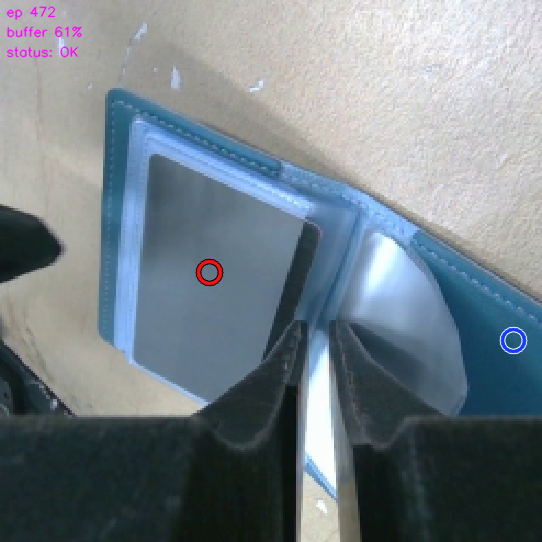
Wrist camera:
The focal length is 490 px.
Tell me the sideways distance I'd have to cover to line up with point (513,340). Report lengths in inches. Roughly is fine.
2 to the right
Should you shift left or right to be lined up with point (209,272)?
left
